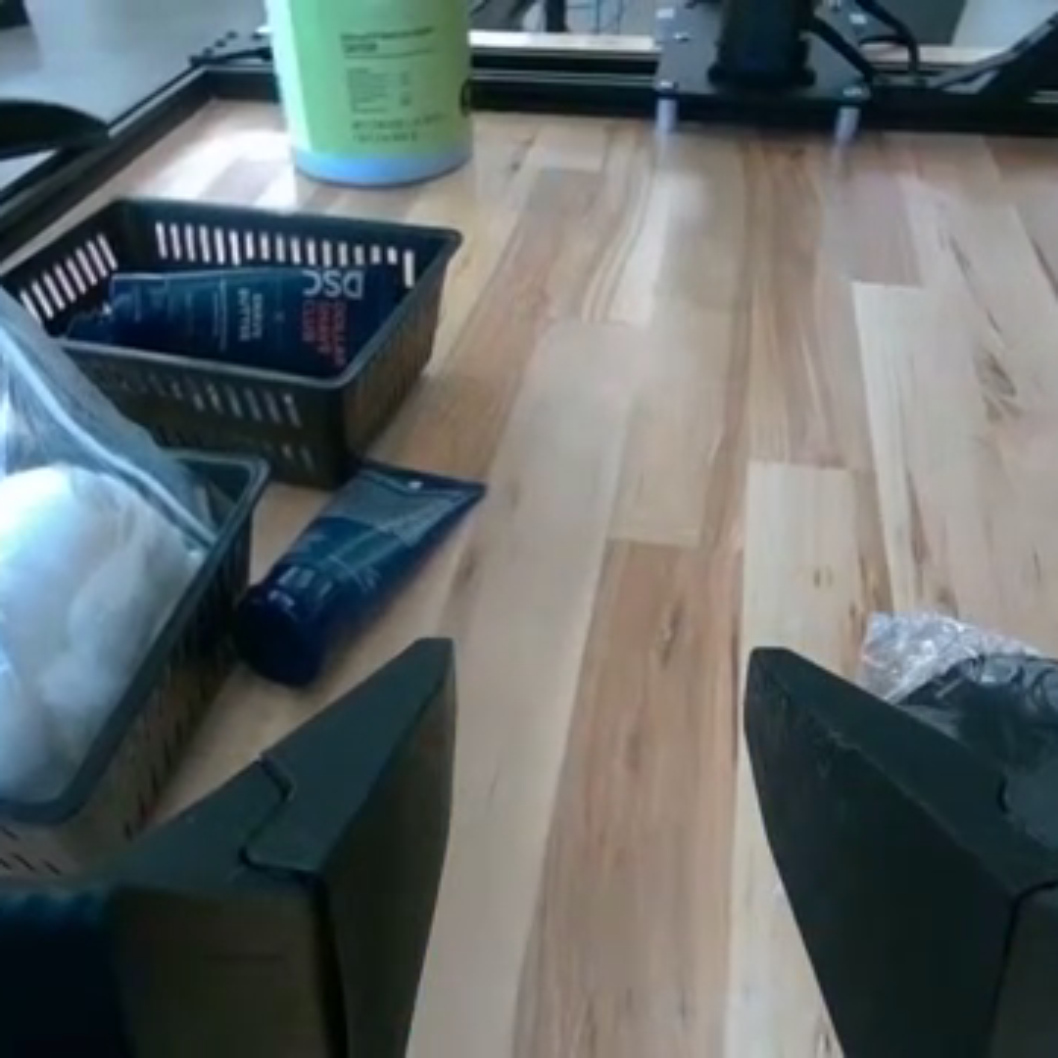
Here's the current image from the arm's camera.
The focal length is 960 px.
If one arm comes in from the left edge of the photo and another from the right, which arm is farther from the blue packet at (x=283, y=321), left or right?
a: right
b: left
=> a
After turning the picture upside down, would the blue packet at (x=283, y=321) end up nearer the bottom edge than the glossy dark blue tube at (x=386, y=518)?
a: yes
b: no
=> a
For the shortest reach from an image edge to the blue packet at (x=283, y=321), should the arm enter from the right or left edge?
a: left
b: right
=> a
